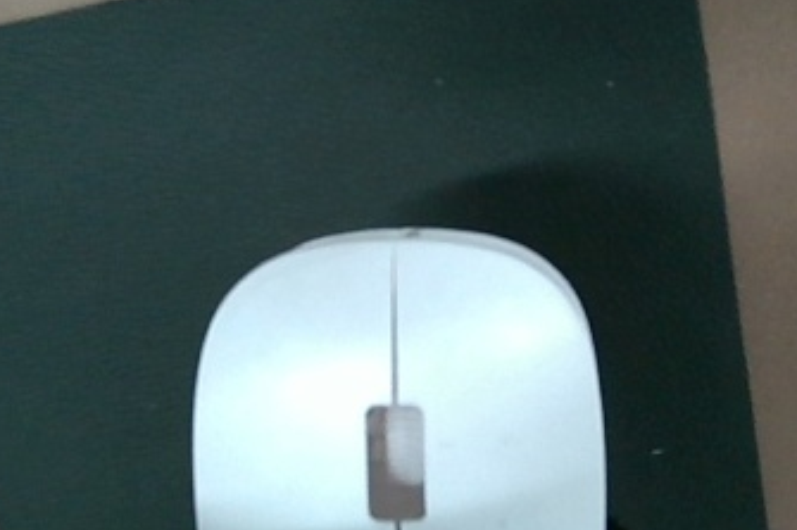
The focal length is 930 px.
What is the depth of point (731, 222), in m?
0.179
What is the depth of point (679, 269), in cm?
18.0
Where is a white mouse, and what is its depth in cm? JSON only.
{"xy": [400, 436], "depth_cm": 12.1}
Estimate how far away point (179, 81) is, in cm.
17.7
